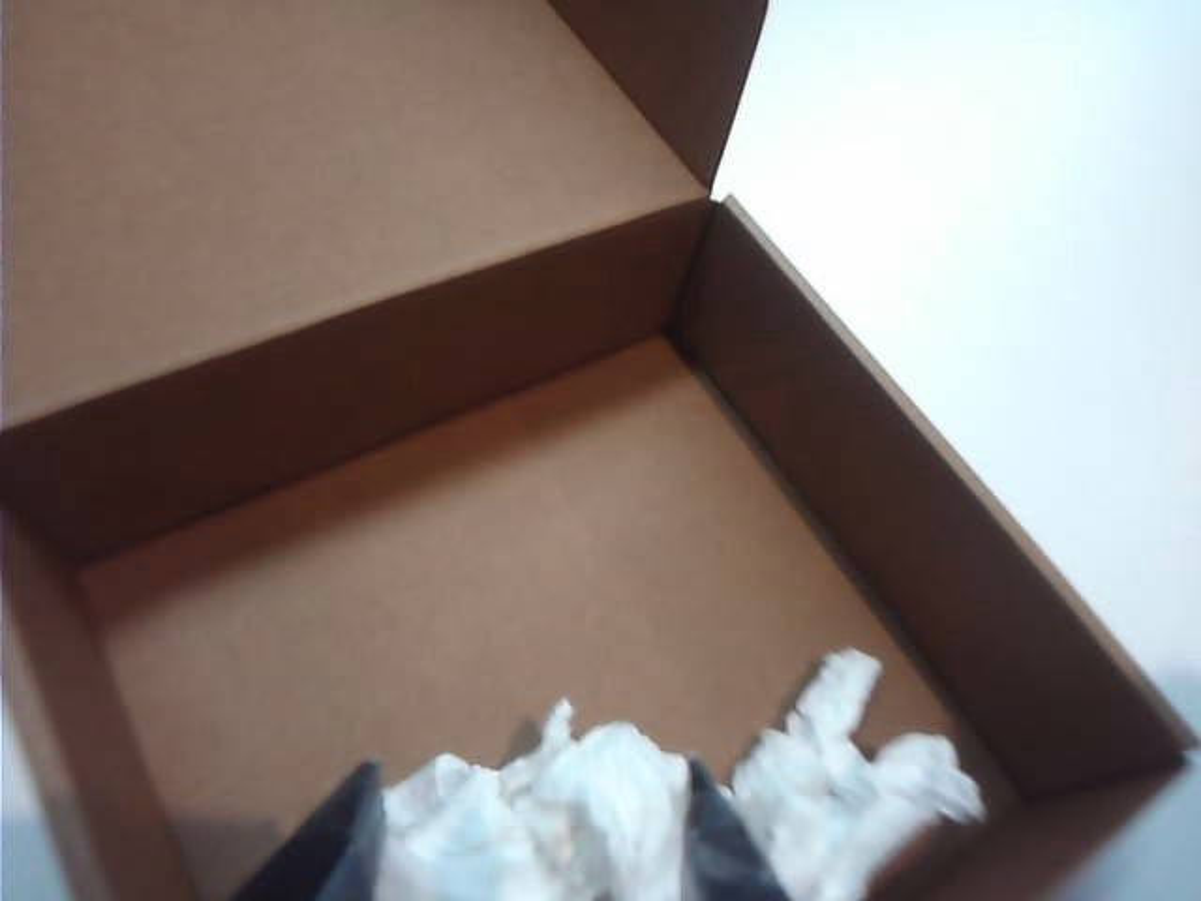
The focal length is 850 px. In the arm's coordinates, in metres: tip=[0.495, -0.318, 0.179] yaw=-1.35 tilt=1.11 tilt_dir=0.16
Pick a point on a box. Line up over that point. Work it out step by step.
Box: at (423, 423)
Going straight down, the gripper lands: below the image
Error right in the image ~ -0.036 m
Error up in the image ~ 0.130 m
Image right, in the arm's axes = (cos(yaw), sin(yaw)) = (cos(-1.35), sin(-1.35)) = (0.219, -0.976)
Image up, in the arm's axes = (-sin(yaw), cos(yaw)) = (0.976, 0.219)
Move = error right * image right + error up * image up = -0.036 * (0.219, -0.976) + 0.130 * (0.976, 0.219) = (0.119, 0.064) m
Target = tip + move = (0.495, -0.318) + (0.119, 0.064) = (0.614, -0.254) m
Distance to move = sqrt(0.119**2 + 0.064**2) = 0.135 m
Lined up already (within 0.02 m)? 0.135 >= 0.02, so no
